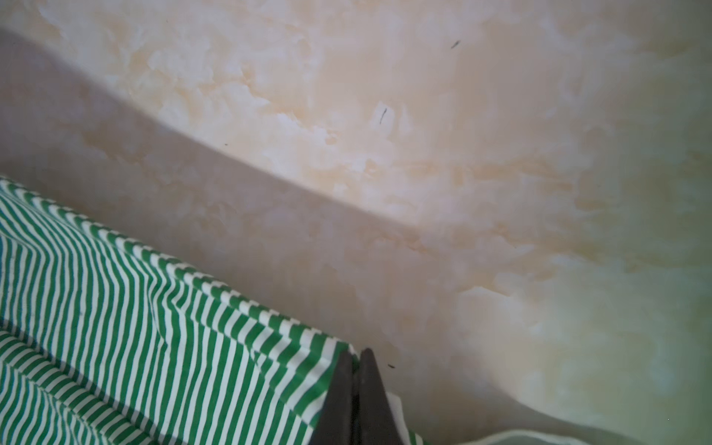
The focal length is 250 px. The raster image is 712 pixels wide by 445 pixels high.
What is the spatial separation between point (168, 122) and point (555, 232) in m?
0.240

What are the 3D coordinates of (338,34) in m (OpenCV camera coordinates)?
(-0.008, -0.098, 0.139)

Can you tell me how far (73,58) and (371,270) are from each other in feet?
0.819

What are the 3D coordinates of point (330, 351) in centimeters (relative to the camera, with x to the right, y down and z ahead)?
(-1.1, 5.9, 12.0)

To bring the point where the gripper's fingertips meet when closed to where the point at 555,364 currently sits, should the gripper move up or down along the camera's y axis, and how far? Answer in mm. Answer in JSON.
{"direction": "down", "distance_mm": 22}

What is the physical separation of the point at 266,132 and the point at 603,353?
21.8 cm

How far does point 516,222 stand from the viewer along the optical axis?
131mm

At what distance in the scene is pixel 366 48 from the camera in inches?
5.39

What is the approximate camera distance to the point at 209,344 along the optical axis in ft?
0.571

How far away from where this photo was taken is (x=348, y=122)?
0.143 meters

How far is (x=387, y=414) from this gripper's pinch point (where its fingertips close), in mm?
33

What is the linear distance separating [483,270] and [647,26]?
0.416 feet

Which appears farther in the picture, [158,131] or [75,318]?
[75,318]

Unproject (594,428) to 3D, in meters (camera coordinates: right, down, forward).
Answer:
(0.130, 0.104, 0.134)

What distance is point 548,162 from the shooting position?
0.412 ft

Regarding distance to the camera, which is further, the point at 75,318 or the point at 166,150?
the point at 75,318

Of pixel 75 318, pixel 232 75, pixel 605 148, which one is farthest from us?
pixel 75 318

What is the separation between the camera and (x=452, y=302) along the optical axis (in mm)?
142

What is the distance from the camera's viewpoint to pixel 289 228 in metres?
0.157

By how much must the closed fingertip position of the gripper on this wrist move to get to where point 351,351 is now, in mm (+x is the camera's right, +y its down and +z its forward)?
(0, -2, 6)

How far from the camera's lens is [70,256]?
0.192 metres

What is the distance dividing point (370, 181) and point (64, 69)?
0.233 m

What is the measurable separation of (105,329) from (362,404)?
0.237 meters

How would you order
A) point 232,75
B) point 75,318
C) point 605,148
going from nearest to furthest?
point 605,148, point 232,75, point 75,318

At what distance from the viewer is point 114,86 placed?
0.171 m

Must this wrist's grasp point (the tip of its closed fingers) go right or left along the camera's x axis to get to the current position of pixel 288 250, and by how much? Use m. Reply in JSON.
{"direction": "left", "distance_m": 0.040}
